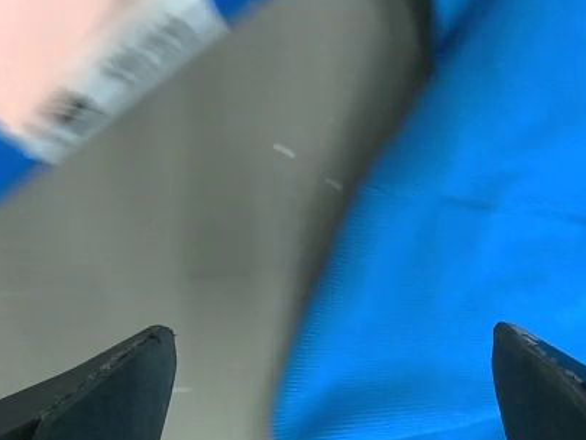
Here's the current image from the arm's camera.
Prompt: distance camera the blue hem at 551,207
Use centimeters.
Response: Its depth is about 19.6 cm.

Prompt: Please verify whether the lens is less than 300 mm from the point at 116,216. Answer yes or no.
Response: yes

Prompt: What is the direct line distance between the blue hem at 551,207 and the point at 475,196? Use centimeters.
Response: That's roughly 3.1 cm.

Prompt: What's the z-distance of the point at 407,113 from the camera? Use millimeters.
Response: Close to 207 mm.

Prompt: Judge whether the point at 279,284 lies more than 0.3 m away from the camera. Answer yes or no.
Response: no

